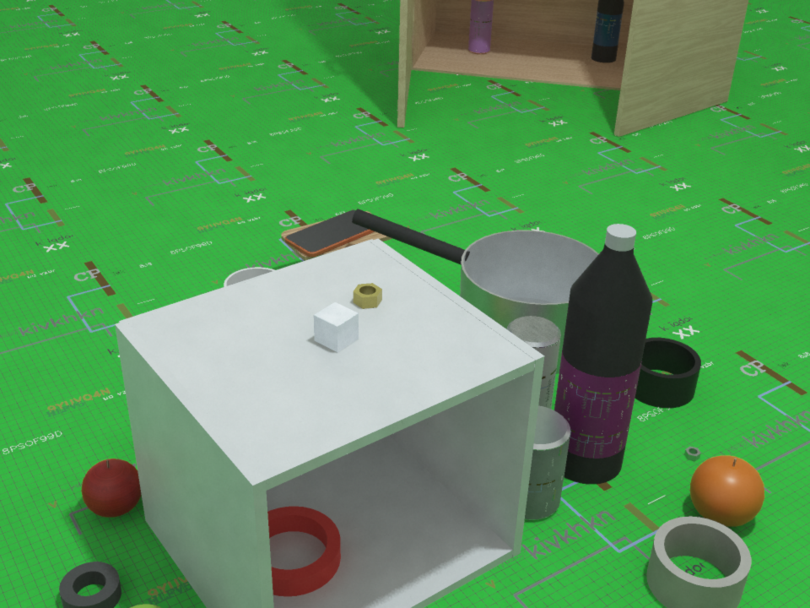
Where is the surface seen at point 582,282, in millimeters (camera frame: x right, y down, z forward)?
(189, -23, 1063)

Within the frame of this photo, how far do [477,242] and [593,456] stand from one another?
393 millimetres

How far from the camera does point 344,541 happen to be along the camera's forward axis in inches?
41.92

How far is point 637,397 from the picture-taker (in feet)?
4.270

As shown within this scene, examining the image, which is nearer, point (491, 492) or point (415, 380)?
point (415, 380)

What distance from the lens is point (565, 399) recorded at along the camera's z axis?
3.696ft

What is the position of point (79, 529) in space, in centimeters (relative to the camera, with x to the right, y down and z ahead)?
(-35.3, 24.5, 108.5)

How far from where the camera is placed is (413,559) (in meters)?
1.046

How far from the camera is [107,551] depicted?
1.059 metres

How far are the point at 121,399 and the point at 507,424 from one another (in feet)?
1.777

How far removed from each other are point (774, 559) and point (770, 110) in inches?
53.99

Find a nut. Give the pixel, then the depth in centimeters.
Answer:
[692, 453], 120.3 centimeters

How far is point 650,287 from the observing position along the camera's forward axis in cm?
154.2

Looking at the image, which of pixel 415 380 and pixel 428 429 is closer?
pixel 415 380

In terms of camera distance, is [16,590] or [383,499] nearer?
[16,590]

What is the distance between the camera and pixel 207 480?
2.845 ft

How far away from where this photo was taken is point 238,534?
0.844 metres

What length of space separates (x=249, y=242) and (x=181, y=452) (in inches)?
29.97
